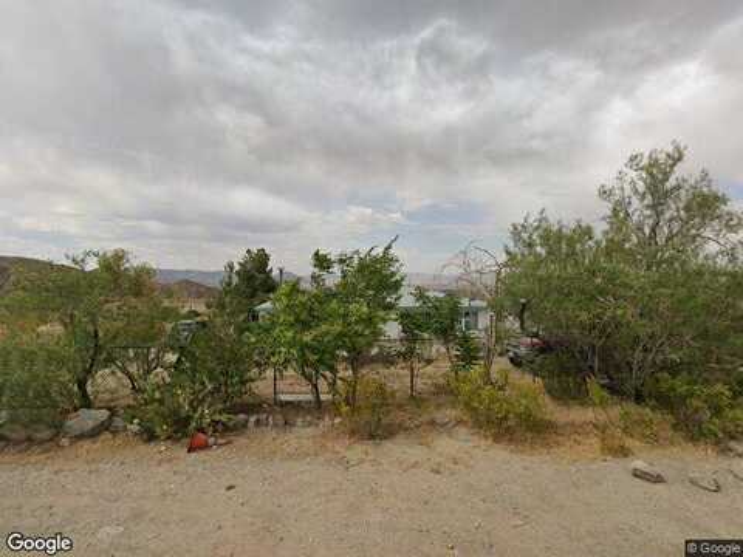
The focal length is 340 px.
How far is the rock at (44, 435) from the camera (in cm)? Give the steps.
Edge pixels: (31, 436), (57, 432)
True size ≈ 39.3 cm
Apparent size = √((57 − 31)² + (436 − 432)²) = 26 px
Depth = focal length × true size / apparent size = 340 × 39.3 / 26 = 513.9 cm
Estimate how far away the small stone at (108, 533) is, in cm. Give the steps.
Edge pixels: (96, 535), (124, 529)
True size ≈ 26.5 cm
Apparent size = √((124 − 96)² + (535 − 529)²) = 29 px
Depth = focal length × true size / apparent size = 340 × 26.5 / 29 = 310.7 cm
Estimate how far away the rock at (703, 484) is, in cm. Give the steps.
Edge pixels: (688, 478), (721, 486)
True size ≈ 39.8 cm
Apparent size = √((721 − 688)² + (486 − 478)²) = 34 px
Depth = focal length × true size / apparent size = 340 × 39.8 / 34 = 398.0 cm
